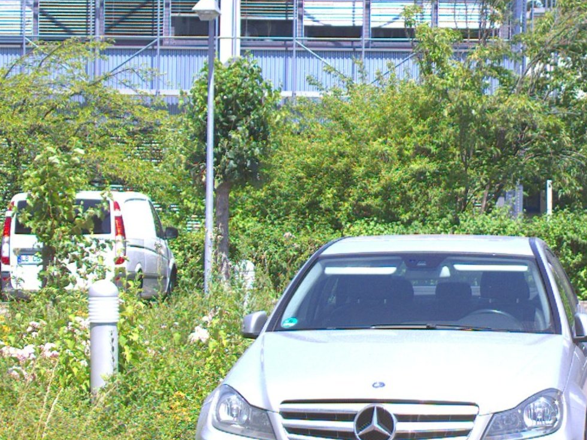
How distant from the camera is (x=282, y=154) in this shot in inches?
1231

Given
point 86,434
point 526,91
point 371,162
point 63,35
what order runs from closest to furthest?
point 86,434 < point 371,162 < point 526,91 < point 63,35

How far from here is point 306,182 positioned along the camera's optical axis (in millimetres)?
35721

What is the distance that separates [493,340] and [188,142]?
87.3 ft

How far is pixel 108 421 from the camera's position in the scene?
34.6ft

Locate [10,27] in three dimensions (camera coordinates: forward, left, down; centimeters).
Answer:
(4678, 639, -431)

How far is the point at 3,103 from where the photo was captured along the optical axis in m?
38.1

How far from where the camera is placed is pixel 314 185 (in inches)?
1391

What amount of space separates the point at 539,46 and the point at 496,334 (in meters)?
28.0

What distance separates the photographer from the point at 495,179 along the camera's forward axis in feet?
113

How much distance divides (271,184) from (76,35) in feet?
49.4

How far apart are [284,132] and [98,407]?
819 inches

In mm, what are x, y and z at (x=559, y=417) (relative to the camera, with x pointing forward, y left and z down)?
(9010, -1173, 866)

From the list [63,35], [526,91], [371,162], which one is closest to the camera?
[371,162]

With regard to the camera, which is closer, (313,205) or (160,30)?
(313,205)

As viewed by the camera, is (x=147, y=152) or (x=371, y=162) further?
(x=147, y=152)

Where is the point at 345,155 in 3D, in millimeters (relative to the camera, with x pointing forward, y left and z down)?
(35154, -900, -1092)

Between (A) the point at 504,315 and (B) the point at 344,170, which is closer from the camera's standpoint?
(A) the point at 504,315

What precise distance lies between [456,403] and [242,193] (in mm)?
22690

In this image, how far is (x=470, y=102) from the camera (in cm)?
3609

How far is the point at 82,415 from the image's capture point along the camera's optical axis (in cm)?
1059

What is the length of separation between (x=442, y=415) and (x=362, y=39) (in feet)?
120

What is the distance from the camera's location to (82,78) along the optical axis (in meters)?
37.8
